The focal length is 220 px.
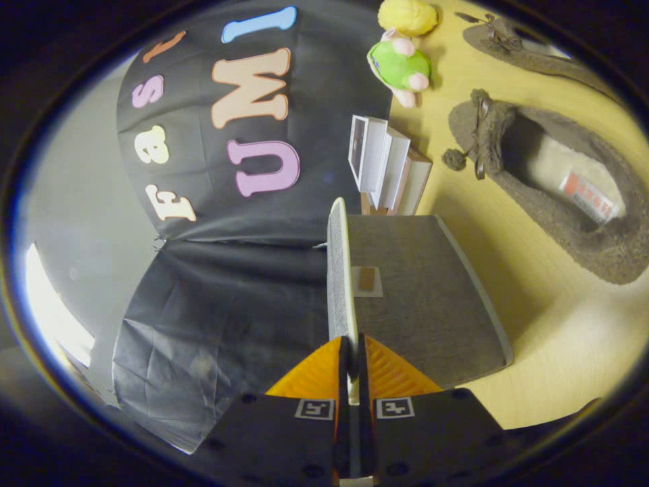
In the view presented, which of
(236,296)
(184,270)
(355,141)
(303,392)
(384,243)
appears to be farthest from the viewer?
(184,270)

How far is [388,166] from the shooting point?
364mm

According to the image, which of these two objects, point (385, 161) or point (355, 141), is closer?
point (385, 161)

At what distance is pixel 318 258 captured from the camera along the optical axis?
1067 mm

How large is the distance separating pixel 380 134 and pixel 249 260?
36.56 inches

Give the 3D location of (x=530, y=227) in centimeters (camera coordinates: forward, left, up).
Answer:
(14.6, -19.7, 2.1)

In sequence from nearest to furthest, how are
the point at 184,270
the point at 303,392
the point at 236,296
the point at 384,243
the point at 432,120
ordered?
the point at 303,392
the point at 384,243
the point at 432,120
the point at 236,296
the point at 184,270

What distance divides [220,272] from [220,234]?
313mm

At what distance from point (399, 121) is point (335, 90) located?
0.357m

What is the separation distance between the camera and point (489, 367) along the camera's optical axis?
5.20 inches

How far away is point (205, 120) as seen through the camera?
0.703 metres

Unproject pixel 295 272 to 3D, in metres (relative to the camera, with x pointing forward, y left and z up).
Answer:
(1.006, 0.134, -0.153)

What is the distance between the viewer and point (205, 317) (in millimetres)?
809

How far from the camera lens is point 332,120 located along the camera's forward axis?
0.723m

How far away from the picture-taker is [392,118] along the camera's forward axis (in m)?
0.509

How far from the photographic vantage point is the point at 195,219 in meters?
1.158

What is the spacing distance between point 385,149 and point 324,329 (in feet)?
2.293

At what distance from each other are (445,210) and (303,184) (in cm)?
75.9

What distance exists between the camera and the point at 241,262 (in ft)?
3.521

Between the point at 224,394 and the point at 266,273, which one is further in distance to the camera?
the point at 266,273

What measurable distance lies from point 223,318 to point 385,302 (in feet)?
2.731

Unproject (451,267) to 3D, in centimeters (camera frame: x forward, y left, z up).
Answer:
(22.8, -14.8, -3.2)

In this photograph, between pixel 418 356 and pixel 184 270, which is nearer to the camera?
pixel 418 356
